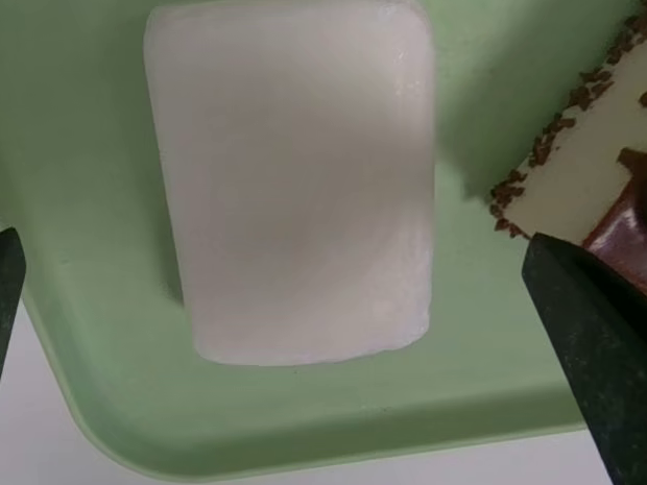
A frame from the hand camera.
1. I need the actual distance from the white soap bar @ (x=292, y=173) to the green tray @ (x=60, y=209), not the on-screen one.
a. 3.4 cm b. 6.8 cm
b
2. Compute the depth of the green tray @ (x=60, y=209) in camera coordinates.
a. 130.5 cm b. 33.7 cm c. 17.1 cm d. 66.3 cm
c
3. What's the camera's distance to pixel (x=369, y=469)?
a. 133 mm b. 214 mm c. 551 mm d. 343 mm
b
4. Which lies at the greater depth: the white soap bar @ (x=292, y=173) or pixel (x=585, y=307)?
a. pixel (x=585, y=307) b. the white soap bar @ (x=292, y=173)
b
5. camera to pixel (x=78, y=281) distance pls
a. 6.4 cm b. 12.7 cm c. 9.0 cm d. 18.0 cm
d
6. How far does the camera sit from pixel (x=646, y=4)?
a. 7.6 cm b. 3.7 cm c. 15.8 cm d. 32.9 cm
c
